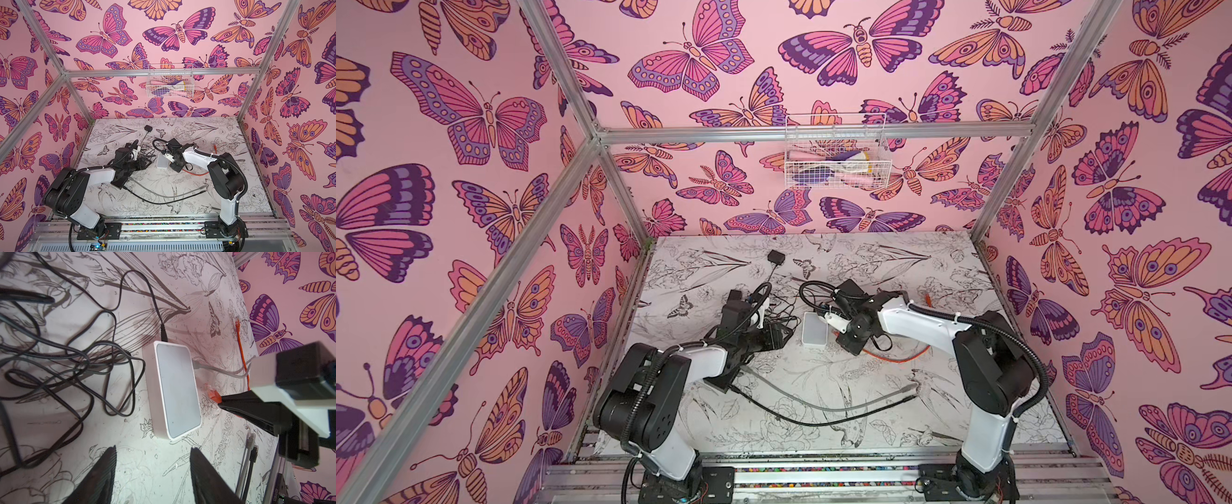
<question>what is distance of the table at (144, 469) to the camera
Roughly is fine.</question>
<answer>15 centimeters</answer>
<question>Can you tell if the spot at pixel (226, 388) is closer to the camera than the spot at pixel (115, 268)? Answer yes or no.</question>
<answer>no</answer>
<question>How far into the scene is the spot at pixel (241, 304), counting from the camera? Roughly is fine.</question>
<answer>57 centimeters</answer>
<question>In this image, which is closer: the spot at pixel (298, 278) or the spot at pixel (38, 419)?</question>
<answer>the spot at pixel (38, 419)</answer>
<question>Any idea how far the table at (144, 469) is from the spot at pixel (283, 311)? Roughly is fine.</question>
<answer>72 centimeters</answer>
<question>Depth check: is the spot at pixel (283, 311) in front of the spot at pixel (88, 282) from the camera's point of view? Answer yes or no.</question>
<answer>no</answer>
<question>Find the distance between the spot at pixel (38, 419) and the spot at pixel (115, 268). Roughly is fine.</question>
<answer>17 centimeters</answer>
